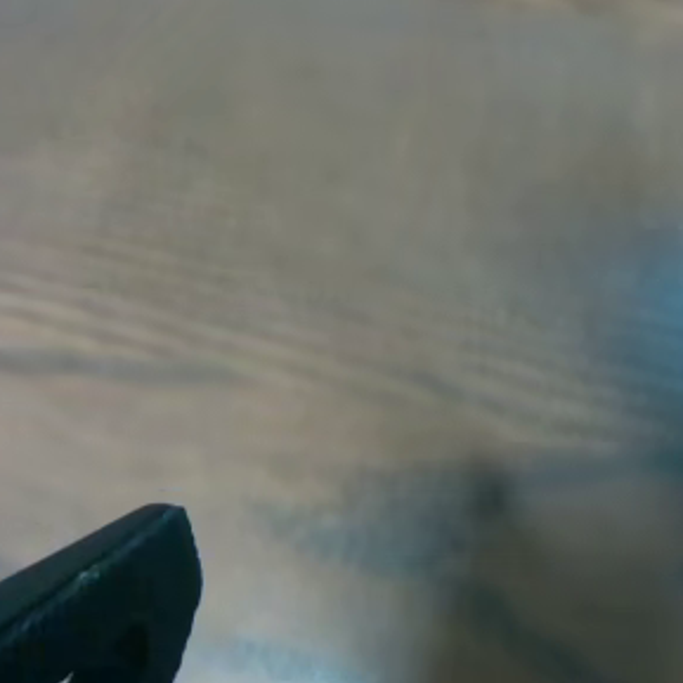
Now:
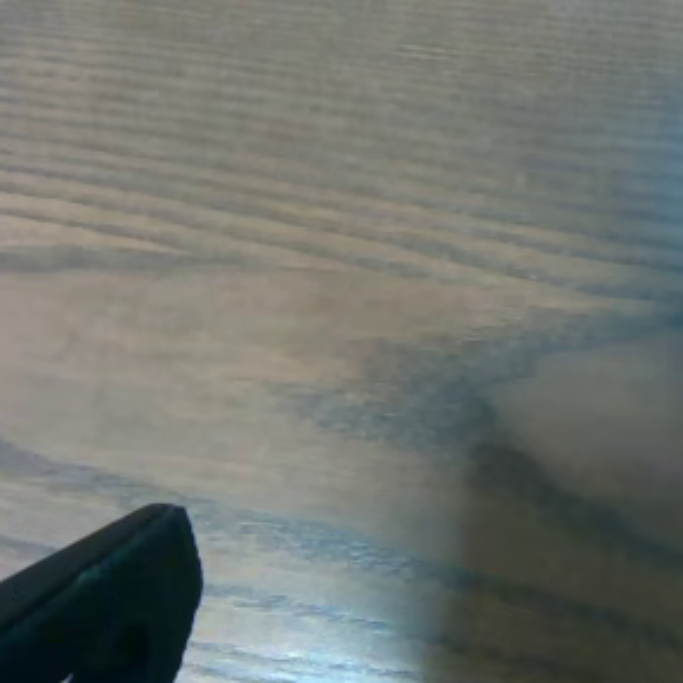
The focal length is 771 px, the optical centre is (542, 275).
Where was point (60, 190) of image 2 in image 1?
[60, 293]
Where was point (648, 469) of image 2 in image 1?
[608, 608]
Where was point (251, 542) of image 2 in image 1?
[220, 663]
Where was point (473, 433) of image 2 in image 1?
[442, 563]
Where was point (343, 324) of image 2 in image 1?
[325, 446]
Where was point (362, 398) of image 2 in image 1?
[339, 522]
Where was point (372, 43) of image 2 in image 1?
[372, 173]
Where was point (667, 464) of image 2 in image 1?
[626, 604]
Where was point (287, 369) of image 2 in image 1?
[267, 488]
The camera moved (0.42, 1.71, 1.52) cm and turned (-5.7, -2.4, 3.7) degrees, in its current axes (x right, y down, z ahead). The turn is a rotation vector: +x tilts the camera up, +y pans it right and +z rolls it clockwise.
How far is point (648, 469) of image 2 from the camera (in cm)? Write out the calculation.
In image 1: (608, 608)
Lens distortion: small
Without the rotation = (608, 608) rotated by (5.7, 2.4, -3.7) degrees = (656, 516)
Disparity in y = 516 − 469 = 47 px
Pixels from centre = 516 − 275 = 241 px
Depth = (focal length × move down − pixels from centre × move ahead) / disparity = (771 × 1.71 − 241 × 1.52) / 47 = (1318.41 − 366.32) / 47 = 952.09 / 47 = 20.3 cm
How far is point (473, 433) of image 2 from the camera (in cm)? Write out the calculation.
In image 1: (442, 563)
Lens distortion: small
Without the rotation = (442, 563) rotated by (5.7, 2.4, -3.7) degrees = (493, 482)
Disparity in y = 482 − 433 = 49 px
Pixels from centre = 482 − 275 = 207 px
Depth = (focal length × move down − pixels from centre × move ahead) / disparity = (771 × 1.71 − 207 × 1.52) / 49 = (1318.41 − 314.64) / 49 = 1003.77 / 49 = 20.5 cm
